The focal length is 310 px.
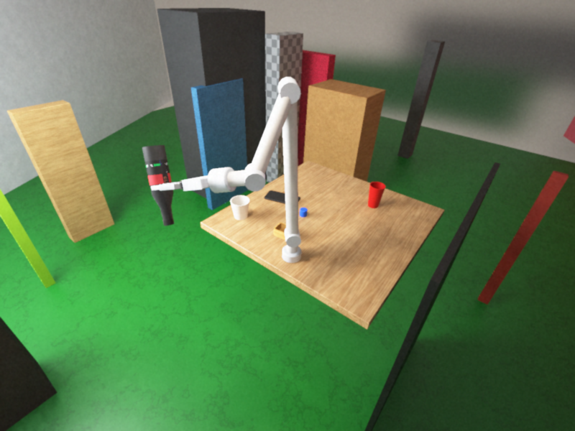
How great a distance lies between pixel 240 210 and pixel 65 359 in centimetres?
142.8

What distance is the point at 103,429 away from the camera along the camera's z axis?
1478 mm

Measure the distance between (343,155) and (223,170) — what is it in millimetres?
2218

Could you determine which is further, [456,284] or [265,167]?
[456,284]

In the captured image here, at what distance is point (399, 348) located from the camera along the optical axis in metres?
1.871

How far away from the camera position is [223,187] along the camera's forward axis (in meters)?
0.804

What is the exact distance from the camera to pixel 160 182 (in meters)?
0.882

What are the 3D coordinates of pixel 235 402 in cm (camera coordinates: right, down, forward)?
(-26.7, 96.0, 159.4)

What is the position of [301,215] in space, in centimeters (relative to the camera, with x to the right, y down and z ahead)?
(6.0, -0.2, 132.4)

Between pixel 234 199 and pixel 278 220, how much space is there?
0.204 metres

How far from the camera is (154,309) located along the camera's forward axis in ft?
6.677

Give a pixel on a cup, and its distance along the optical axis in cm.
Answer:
(240, 210), 126.0 cm

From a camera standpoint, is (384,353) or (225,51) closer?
(384,353)

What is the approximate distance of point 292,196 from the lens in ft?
3.123

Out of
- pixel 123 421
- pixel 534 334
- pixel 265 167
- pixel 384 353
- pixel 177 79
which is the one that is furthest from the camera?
pixel 177 79

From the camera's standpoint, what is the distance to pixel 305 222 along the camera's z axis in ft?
4.268

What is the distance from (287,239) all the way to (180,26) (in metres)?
2.058

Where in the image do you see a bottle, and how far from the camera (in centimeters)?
[158,178], 87.9 centimeters

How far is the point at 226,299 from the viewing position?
212.0 cm
